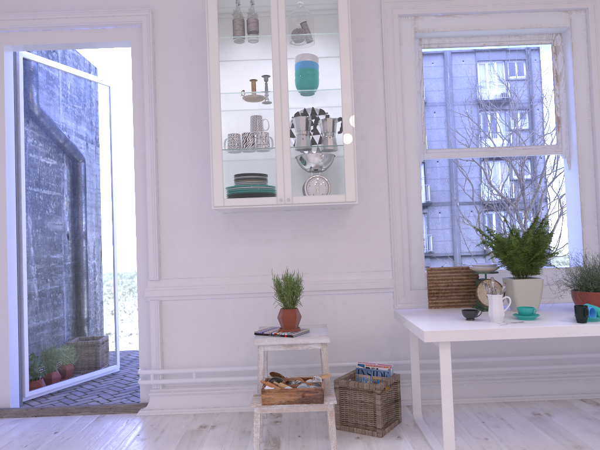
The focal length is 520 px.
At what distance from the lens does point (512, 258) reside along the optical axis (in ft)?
8.94

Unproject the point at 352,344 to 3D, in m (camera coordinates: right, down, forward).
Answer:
(0.33, 0.76, 3.28)

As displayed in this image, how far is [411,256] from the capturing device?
3.34 metres

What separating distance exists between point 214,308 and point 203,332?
0.17 meters

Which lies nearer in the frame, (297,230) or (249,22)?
(249,22)

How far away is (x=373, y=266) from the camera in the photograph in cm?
330

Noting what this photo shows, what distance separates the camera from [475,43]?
3.49 m

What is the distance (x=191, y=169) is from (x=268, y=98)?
2.42 feet

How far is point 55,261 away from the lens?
3.79m

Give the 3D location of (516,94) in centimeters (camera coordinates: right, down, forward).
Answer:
(145, -88, 349)

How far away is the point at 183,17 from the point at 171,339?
2.06 m

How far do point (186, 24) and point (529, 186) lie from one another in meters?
5.02

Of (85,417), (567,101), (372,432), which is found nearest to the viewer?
(372,432)

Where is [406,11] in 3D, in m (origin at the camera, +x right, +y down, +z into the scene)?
(0.69, -1.38, 3.36)

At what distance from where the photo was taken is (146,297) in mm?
3280

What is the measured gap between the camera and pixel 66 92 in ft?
13.0

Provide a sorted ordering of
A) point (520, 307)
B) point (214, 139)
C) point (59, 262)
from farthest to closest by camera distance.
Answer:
point (59, 262) > point (214, 139) > point (520, 307)

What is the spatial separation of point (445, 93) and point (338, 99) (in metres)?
0.96

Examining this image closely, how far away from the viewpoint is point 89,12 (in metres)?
3.31

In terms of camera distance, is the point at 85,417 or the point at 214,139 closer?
the point at 214,139

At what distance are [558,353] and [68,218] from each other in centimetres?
354

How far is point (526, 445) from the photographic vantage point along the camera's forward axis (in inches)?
99.5

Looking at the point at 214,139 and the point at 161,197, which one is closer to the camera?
the point at 214,139
